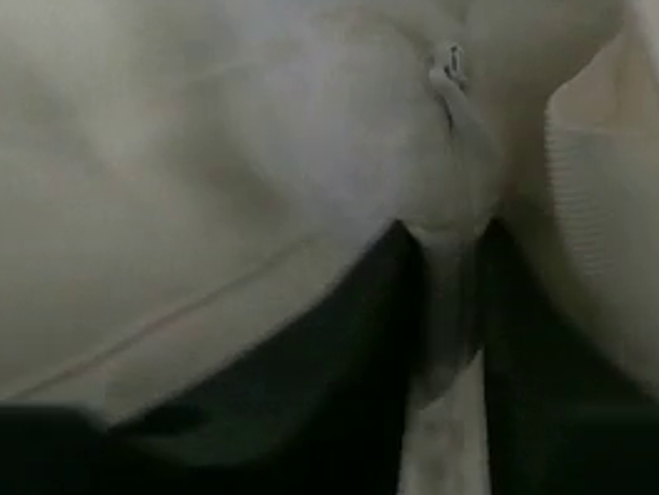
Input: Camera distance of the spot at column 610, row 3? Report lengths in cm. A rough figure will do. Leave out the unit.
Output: 12
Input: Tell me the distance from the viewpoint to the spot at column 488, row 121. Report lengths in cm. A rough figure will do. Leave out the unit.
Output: 13
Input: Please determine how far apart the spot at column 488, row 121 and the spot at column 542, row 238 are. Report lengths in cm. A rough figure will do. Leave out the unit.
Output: 2
